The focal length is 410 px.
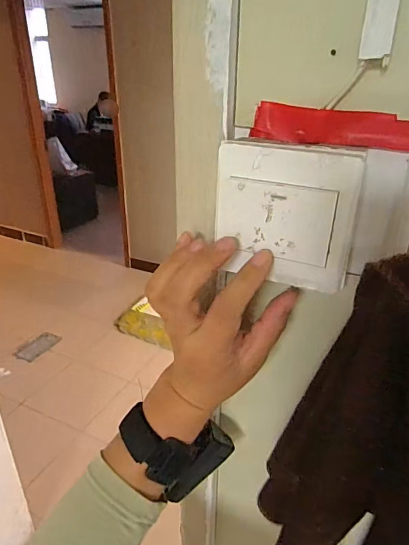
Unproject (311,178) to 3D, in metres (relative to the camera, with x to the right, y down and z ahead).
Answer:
(0.061, -0.053, 0.232)

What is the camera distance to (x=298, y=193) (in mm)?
235

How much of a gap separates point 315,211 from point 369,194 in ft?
0.172

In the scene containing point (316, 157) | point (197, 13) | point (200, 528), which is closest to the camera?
point (316, 157)

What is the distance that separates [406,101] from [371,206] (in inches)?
2.53

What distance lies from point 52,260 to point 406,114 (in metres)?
2.771

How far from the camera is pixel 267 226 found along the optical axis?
0.829 ft

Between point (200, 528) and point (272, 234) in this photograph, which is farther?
point (200, 528)

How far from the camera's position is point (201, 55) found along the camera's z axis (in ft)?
0.850

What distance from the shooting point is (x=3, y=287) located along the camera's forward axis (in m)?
2.609

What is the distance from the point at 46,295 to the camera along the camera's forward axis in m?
2.699

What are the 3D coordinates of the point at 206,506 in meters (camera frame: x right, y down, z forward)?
(0.002, 0.260, 0.451)

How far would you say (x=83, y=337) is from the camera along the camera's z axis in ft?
8.788

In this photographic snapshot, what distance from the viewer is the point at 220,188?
258 millimetres

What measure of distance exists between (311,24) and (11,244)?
2793 mm

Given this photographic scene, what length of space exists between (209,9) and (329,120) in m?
0.099

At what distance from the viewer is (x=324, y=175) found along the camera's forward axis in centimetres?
22.9

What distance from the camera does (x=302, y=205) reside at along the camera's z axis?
23.7cm

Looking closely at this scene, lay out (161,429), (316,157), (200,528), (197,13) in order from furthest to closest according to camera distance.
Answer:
(200,528)
(161,429)
(197,13)
(316,157)

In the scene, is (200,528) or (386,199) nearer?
(386,199)

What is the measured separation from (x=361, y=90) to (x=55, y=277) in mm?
2736

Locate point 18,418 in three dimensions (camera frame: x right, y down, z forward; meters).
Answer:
(-0.968, 0.760, 2.118)
